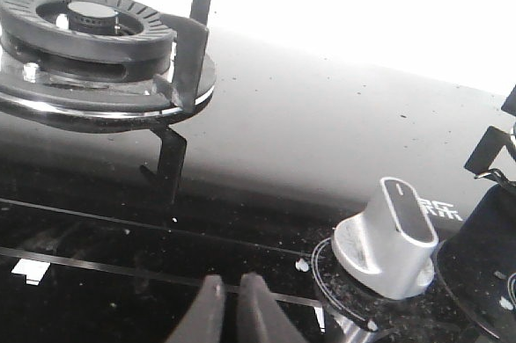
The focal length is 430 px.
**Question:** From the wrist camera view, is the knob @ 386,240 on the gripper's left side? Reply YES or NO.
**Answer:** NO

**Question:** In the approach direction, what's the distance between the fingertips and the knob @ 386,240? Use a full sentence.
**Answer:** Along the tool axis, the knob @ 386,240 sits beyond the tool tip by 51 millimeters.

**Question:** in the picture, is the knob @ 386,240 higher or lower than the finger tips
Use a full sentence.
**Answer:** The knob @ 386,240 is higher in the picture.

